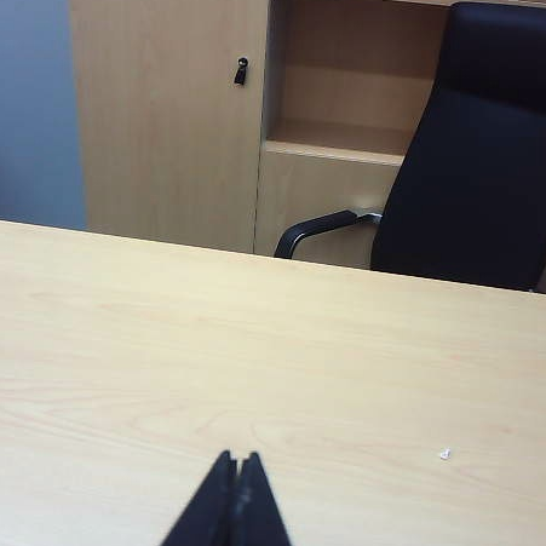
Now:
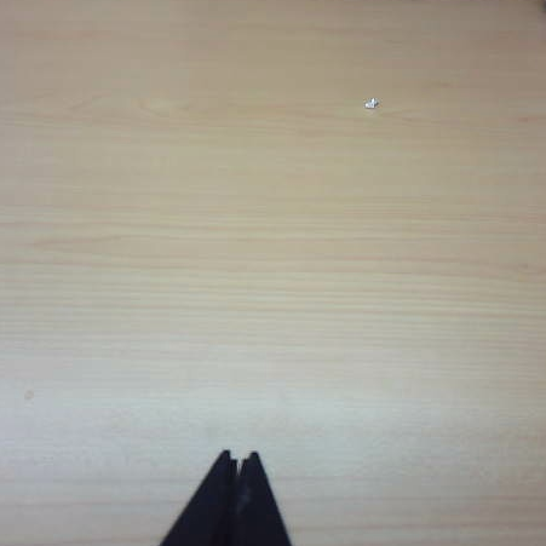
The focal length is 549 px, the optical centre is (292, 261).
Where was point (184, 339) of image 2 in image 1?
out of view
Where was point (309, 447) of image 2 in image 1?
out of view
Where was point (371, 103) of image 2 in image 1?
[445, 453]
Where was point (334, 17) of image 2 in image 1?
[405, 315]
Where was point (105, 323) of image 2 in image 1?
out of view
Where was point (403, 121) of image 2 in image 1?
[473, 481]
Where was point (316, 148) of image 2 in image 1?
[401, 512]
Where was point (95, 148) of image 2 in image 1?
hidden
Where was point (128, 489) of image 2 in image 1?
out of view
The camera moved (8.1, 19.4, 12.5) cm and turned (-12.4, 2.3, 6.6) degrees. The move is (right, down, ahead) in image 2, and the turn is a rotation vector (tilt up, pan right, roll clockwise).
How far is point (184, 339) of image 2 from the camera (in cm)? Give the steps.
Match in image 1: out of view, so can't triangulate
Depth: about 27.1 cm
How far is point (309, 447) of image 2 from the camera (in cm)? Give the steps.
Match in image 1: out of view, so can't triangulate
Depth: about 22.7 cm
